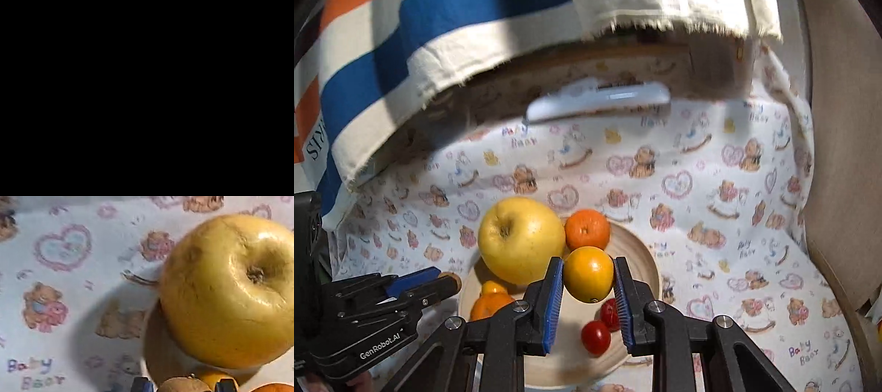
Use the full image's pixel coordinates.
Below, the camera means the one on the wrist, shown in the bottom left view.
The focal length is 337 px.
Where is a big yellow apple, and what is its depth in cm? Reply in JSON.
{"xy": [236, 292], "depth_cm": 15.4}
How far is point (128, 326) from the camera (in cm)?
22.5
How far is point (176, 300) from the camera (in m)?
0.17
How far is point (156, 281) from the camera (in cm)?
23.6
